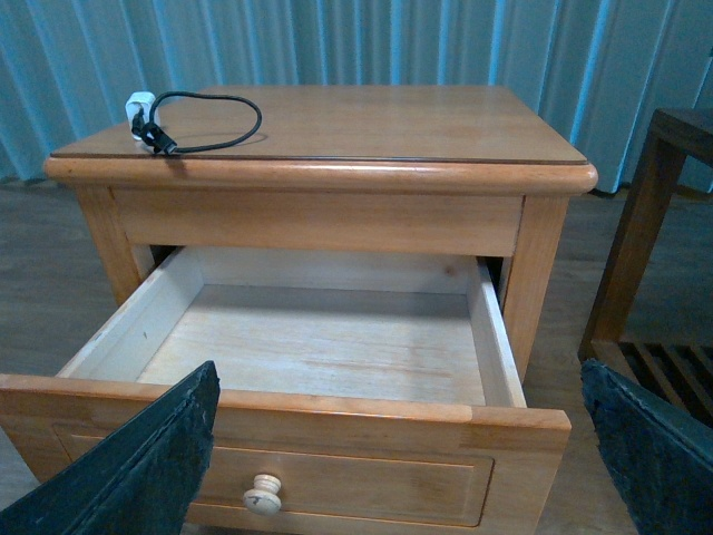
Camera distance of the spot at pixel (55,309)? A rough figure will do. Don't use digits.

one hundred nine centimetres

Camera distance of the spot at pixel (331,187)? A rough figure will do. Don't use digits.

thirty-eight centimetres

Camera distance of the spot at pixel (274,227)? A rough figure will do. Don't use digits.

forty-one centimetres

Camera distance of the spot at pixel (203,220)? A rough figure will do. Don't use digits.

forty-two centimetres

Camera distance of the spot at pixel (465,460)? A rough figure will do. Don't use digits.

twenty-seven centimetres

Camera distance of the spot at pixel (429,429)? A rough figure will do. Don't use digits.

twenty-six centimetres

